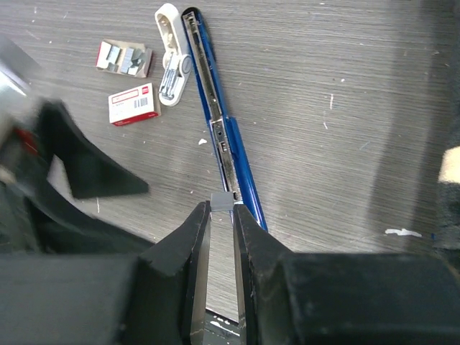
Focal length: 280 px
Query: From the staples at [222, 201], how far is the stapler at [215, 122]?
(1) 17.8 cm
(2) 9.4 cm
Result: 1
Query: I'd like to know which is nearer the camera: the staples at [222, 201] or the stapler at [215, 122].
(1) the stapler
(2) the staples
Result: 2
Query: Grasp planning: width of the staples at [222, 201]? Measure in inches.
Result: 0.5 in
